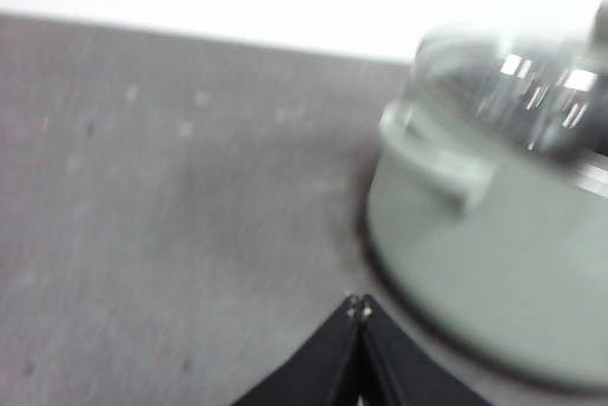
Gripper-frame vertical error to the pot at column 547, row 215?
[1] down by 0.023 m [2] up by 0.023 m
[1]
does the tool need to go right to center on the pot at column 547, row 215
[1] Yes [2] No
[1]
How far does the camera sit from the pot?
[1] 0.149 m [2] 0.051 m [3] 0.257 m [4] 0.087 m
[3]
